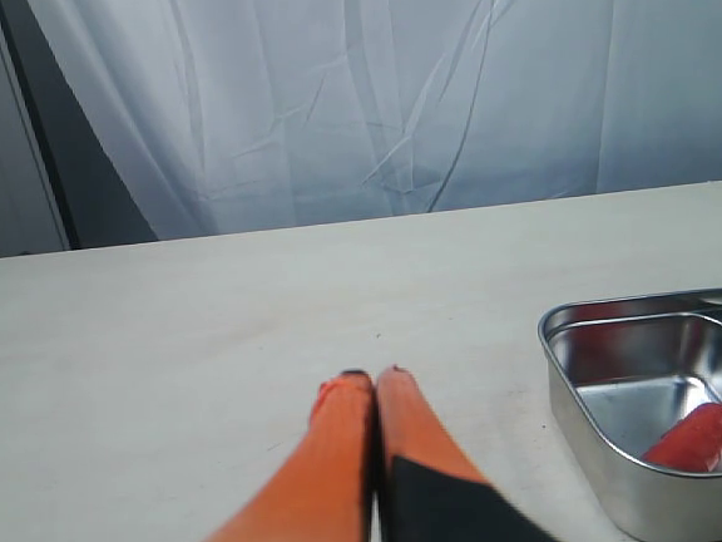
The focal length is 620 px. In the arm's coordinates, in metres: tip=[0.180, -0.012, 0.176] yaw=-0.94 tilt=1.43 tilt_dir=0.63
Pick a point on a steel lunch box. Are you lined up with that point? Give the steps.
Steel lunch box: at (695, 515)
Where the gripper would land, going straight down: below the image
Gap right in the image ≈ 0.152 m
Gap up in the image ≈ 0.110 m
Image right, in the arm's axes = (cos(yaw), sin(yaw)) = (cos(-0.94), sin(-0.94)) = (0.590, -0.808)
Image up, in the arm's axes = (-sin(yaw), cos(yaw)) = (0.808, 0.590)
Move = gap right * image right + gap up * image up = 0.152 * (0.590, -0.808) + 0.110 * (0.808, 0.590) = (0.179, -0.058) m
Target = tip + move = (0.180, -0.012) + (0.179, -0.058) = (0.359, -0.070) m
Distance to move = sqrt(0.179^2 + (-0.058)^2) = 0.188 m
Lined up (within 0.02 m)? 0.188 >= 0.02, so no
